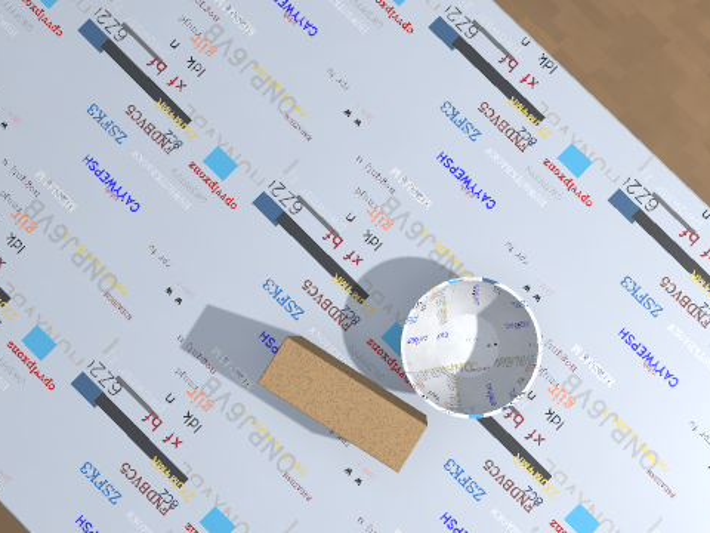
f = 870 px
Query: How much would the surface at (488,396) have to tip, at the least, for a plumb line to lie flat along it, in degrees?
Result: 27
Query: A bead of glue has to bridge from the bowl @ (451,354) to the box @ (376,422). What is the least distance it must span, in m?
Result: 0.011
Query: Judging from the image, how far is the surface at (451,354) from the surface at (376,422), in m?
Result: 0.099
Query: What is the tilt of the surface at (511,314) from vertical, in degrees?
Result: 27
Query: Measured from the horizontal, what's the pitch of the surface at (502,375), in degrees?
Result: 58
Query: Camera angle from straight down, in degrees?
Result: 6
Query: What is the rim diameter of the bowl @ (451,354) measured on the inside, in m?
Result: 0.094
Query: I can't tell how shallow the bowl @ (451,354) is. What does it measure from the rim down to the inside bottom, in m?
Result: 0.049
